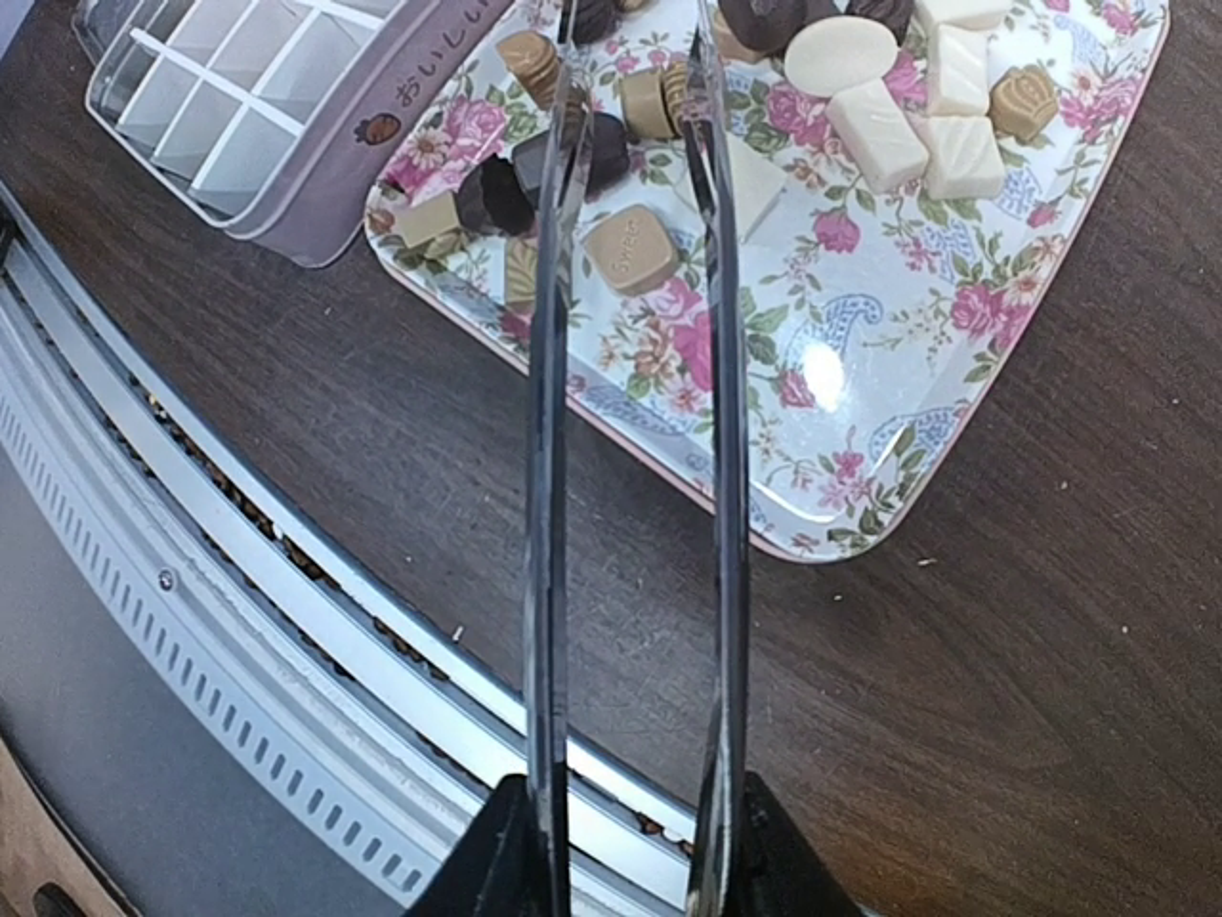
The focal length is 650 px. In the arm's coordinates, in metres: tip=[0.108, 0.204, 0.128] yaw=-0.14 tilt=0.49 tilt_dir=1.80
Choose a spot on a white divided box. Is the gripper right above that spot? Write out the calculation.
White divided box: pixel (235, 85)
Spot straight below the gripper: (699, 629)
Error right in the picture ≈ -0.163 m
Error up in the picture ≈ 0.205 m
Picture right, in the arm's axes = (cos(yaw), sin(yaw)) = (cos(-0.14), sin(-0.14)) = (0.990, -0.140)
Picture up, in the arm's axes = (-sin(yaw), cos(yaw)) = (0.140, 0.990)
Move = error right × picture right + error up × picture up = -0.163 × (0.990, -0.140) + 0.205 × (0.140, 0.990) = (-0.133, 0.226) m
Goal = tip + move = (0.108, 0.204) + (-0.133, 0.226) = (-0.025, 0.430) m
Length of the move = √((-0.133)² + 0.226²) = 0.262 m
Lined up (within 0.02 m)? 0.262 ≥ 0.02, so no
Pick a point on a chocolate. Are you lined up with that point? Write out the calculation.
Chocolate: pixel (493, 205)
Spot straight below the gripper: (699, 629)
Error right in the picture ≈ -0.058 m
Error up in the picture ≈ 0.137 m
Picture right, in the arm's axes = (cos(yaw), sin(yaw)) = (cos(-0.14), sin(-0.14)) = (0.990, -0.140)
Picture up, in the arm's axes = (-sin(yaw), cos(yaw)) = (0.140, 0.990)
Move = error right × picture right + error up × picture up = -0.058 × (0.990, -0.140) + 0.137 × (0.140, 0.990) = (-0.038, 0.144) m
Goal = tip + move = (0.108, 0.204) + (-0.038, 0.144) = (0.070, 0.348) m
Length of the move = √((-0.038)² + 0.144²) = 0.149 m
Lined up (within 0.02 m)? 0.149 ≥ 0.02, so no
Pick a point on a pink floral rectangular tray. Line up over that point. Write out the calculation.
Pink floral rectangular tray: pixel (888, 304)
Spot straight below the gripper: (699, 629)
Error right in the picture ≈ 0.066 m
Error up in the picture ≈ 0.104 m
Picture right, in the arm's axes = (cos(yaw), sin(yaw)) = (cos(-0.14), sin(-0.14)) = (0.990, -0.140)
Picture up, in the arm's axes = (-sin(yaw), cos(yaw)) = (0.140, 0.990)
Move = error right × picture right + error up × picture up = 0.066 × (0.990, -0.140) + 0.104 × (0.140, 0.990) = (0.080, 0.094) m
Goal = tip + move = (0.108, 0.204) + (0.080, 0.094) = (0.188, 0.298) m
Length of the move = √(0.080² + 0.094²) = 0.123 m
Lined up before moving (within 0.02 m)? 0.123 ≥ 0.02, so no
